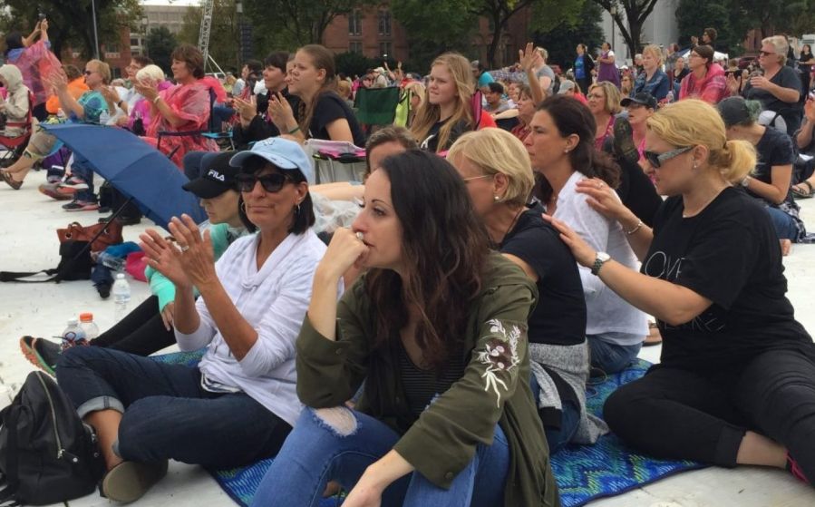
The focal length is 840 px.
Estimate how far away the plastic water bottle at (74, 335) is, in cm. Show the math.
Edge pixels: (73, 319), (73, 346)
Real size ≈ 15.0 cm
Size in the image = 346 − 319 = 27 px
Distance from the camera = focal length × real size / size in the image = 840 × 15.0 / 27 = 466.7 cm
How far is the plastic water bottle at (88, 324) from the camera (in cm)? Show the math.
Edge pixels: (82, 312), (93, 338)
Real size ≈ 16.9 cm
Size in the image = √((93 − 82)² + (338 − 312)²) = 28 px
Distance from the camera = focal length × real size / size in the image = 840 × 16.9 / 28 = 507.0 cm
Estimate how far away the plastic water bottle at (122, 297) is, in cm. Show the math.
Edge pixels: (118, 272), (123, 316)
Real size ≈ 31.8 cm
Size in the image = √((123 − 118)² + (316 − 272)²) = 44 px
Distance from the camera = focal length × real size / size in the image = 840 × 31.8 / 44 = 607.1 cm
